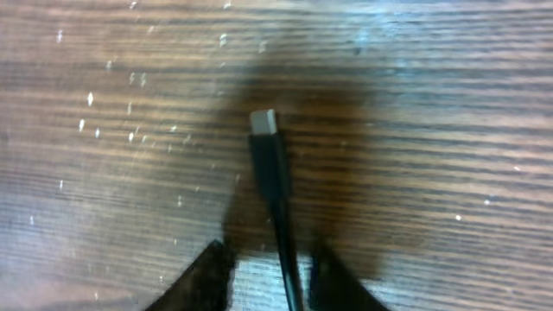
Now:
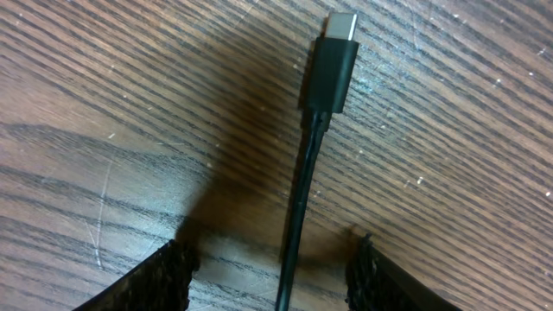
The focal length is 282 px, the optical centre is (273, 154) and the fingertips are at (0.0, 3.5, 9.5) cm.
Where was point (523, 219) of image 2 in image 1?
[447, 249]
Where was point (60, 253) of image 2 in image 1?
out of view
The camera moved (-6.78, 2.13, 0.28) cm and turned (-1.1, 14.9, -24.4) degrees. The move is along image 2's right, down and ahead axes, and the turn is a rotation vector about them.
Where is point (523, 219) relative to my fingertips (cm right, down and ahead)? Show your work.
In image 1: (447, 249)
Lens distortion: small
Without the rotation = (447, 249) rotated by (1.1, -14.9, 24.4) degrees = (313, 277)
Parallax in x = 313 - 523 = -210 px
Pixels from centre = 313 - 273 = 40 px
Depth = (focal length × move right - pixels from centre × move ahead) / parallax = (282 × (-6.78) - 40 × 0.28) / (-210) = (-1911.96 - 11.2) / (-210) = -1923.16 / (-210) = 9.2 cm
Right of the camera = (x - centre x) × depth / focal length = (523 - 273) × 9.2 / 282 = 8.2 cm
Down from the camera = (y - centre y) × depth / focal length = (219 - 154) × 9.2 / 282 = 2.1 cm
Offset = (right, down, depth) - fingertips = (8.2, 2.1, 9.2) - (0.0, 3.5, 9.5) = (8.2, -1.4, -0.3) cm
Would the fingertips close on that exact spot? no
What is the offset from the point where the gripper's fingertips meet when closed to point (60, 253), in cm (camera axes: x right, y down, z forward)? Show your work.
In image 1: out of view, so can't triangulate
Depth by eye ≈ 10.0 cm
Right of the camera ≈ -7.7 cm
Down from the camera ≈ 3.6 cm
Offset = (right, down, depth) - fingertips = (-7.7, 3.6, 10.0) - (0.0, 3.5, 9.5) = (-7.7, 0.1, 0.5) cm
Would the fingertips close on that exact spot? no
